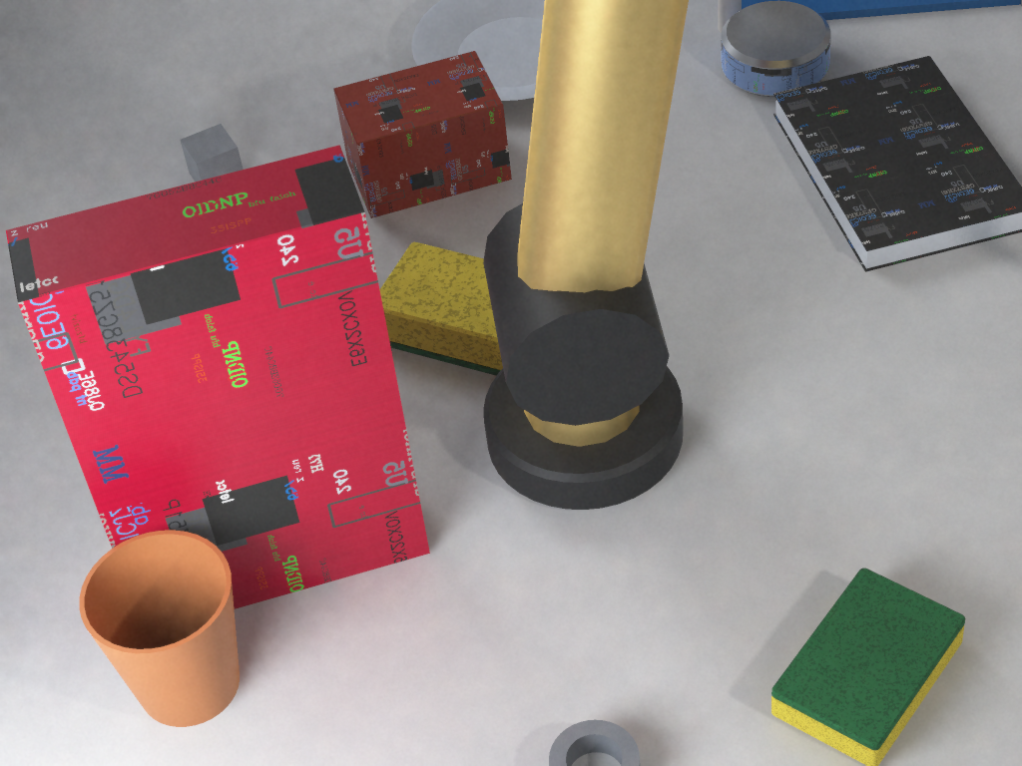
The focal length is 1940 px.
> Please report the distance between the lens and the sponge @ (441, 308). Answer in feet. No need to be exact. Don't use digits.
four feet
> Checking: how far is the spot at pixel (438, 167) from my camera right now in feet? No need to be exact. Don't use digits.
five feet
> Looking at this photo, what's the depth of the box @ (231, 371) in feet? No need to be exact. Don't use digits.
four feet
> What's the depth to the spot at pixel (440, 115) in feet? No need to be exact. Don't use digits.
five feet
> Along the viewing direction, how far away is the cube @ (211, 154) in feet? No need to be exact. Don't use digits.
five feet
> How far does the spot at pixel (122, 609) lie from the point of view of this shot in feet? No need to be exact. Don't use digits.
four feet
